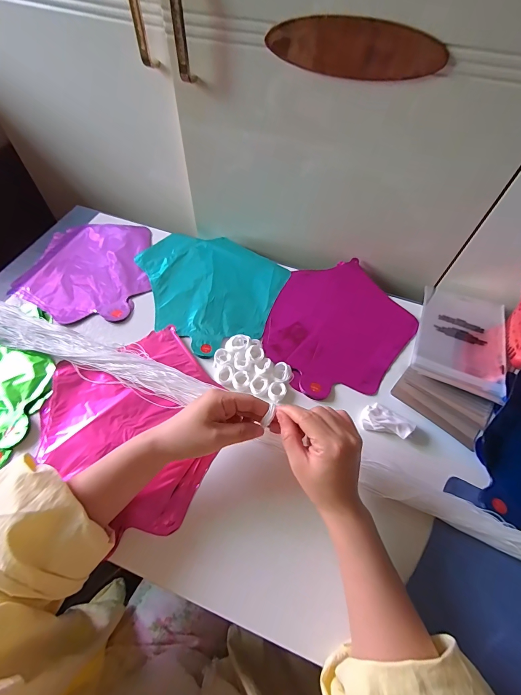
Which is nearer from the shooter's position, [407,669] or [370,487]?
[407,669]

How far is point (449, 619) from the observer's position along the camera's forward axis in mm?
311

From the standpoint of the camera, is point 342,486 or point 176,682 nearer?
point 342,486

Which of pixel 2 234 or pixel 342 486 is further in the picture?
pixel 2 234

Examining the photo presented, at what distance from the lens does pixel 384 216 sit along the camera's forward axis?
668 mm

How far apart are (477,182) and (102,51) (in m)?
1.14

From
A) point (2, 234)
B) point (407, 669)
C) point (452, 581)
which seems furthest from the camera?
point (2, 234)

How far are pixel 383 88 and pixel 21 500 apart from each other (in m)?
0.81

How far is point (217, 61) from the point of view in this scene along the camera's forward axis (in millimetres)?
413

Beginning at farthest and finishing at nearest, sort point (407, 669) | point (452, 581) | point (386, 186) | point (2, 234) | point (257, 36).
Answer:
point (2, 234) → point (386, 186) → point (257, 36) → point (452, 581) → point (407, 669)

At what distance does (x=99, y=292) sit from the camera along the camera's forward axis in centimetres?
51.1

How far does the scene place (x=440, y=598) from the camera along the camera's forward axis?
32.0 centimetres

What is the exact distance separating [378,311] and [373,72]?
11.90 inches

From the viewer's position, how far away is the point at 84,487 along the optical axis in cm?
29.3

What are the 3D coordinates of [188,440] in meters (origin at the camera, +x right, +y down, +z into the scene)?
(-0.070, 0.090, 0.302)

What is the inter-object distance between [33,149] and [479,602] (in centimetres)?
118.9

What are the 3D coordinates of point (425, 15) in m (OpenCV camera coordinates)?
(0.431, -0.866, 0.856)

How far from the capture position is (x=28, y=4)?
2.487 ft

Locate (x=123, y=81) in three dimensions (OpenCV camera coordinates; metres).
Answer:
(-0.461, -0.887, 1.066)

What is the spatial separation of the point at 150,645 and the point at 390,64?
0.76 metres

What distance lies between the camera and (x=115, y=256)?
56.3cm

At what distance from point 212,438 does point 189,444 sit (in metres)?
0.02

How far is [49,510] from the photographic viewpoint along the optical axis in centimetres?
26.7
